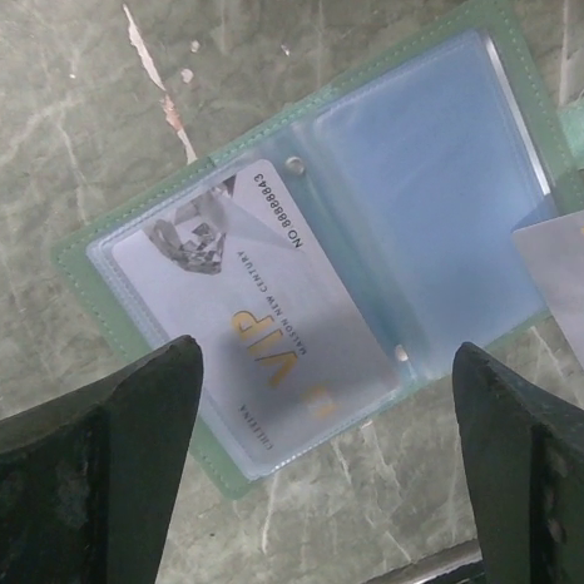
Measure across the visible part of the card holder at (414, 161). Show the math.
Actual span ~ 9.9 cm
Edges: (273, 116), (428, 380)
Span in pixels = sqrt((428 - 273)**2 + (380 - 116)**2) = 306 px
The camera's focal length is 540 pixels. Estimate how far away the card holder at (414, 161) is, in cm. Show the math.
Distance from the camera = focal length * actual span / span in pixels = 540 * 9.9 / 306 = 17.5 cm
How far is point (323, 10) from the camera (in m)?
0.162
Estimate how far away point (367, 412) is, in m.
0.181
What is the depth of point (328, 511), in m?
0.203
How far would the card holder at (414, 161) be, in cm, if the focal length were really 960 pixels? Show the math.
Distance from the camera = focal length * actual span / span in pixels = 960 * 9.9 / 306 = 31.1 cm
